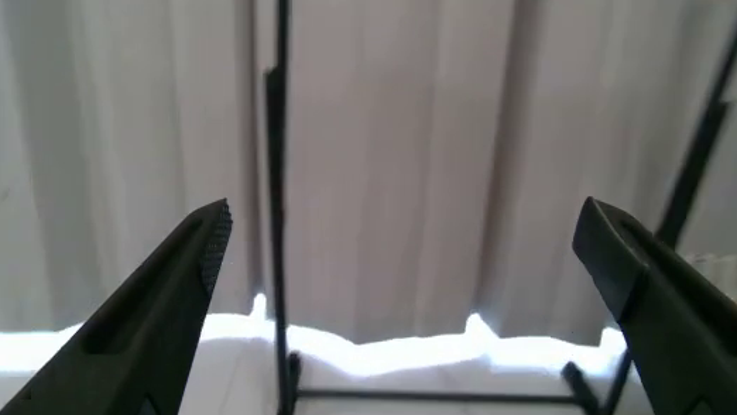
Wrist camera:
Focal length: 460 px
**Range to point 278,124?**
approximately 0.705 meters

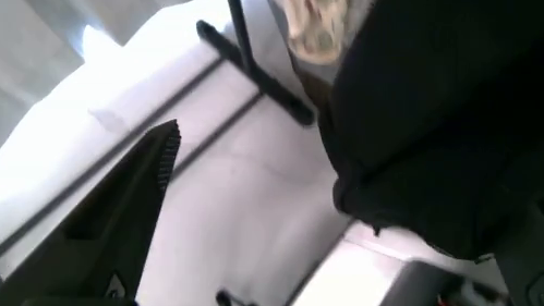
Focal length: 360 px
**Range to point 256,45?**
approximately 0.896 meters

